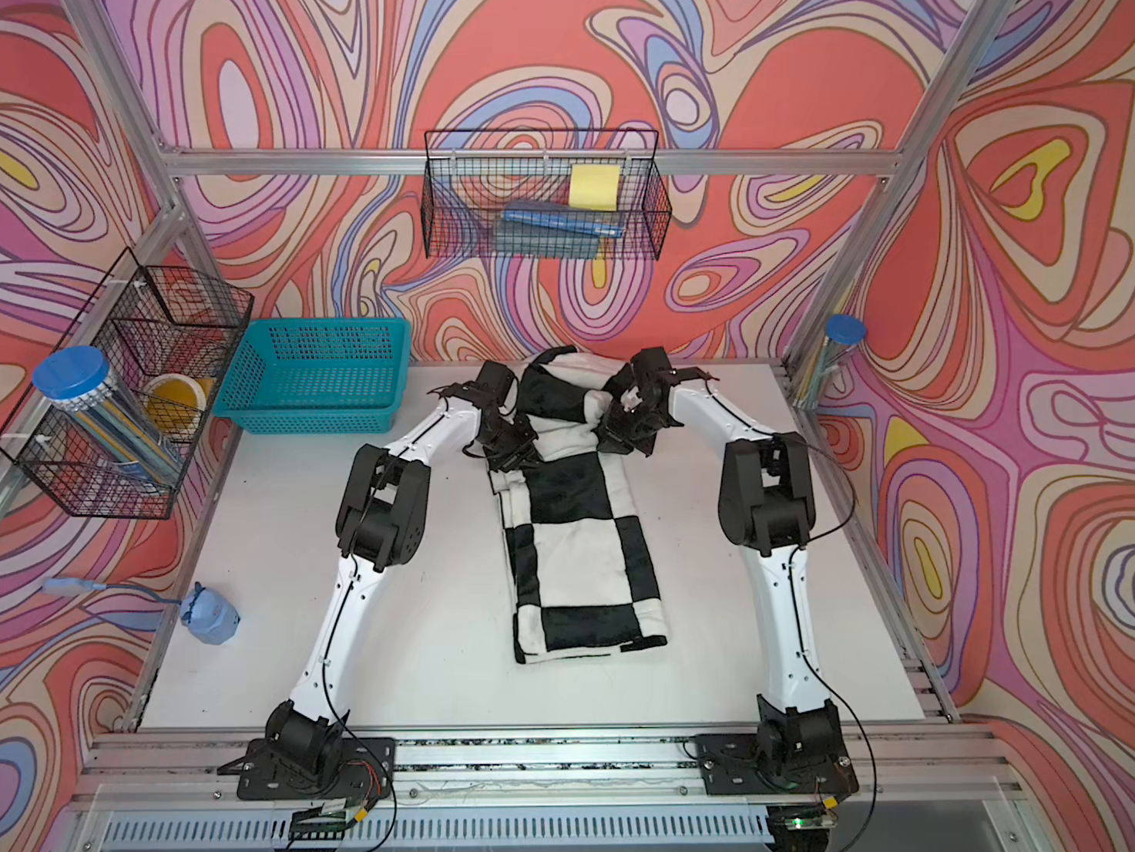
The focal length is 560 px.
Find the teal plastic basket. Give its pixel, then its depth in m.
(299, 376), 1.209 m
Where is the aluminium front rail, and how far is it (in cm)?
(624, 782), 74.2 cm
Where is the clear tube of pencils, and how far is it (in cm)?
(843, 333), 105.4 cm
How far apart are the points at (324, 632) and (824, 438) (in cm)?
102.7
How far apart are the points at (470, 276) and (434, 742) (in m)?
0.798
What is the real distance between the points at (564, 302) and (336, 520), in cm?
67.9
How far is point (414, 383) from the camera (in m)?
1.268
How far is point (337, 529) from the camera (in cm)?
67.8
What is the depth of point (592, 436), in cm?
106.3
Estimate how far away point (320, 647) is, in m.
0.663
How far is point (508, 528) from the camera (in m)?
0.957
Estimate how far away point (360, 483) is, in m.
0.675
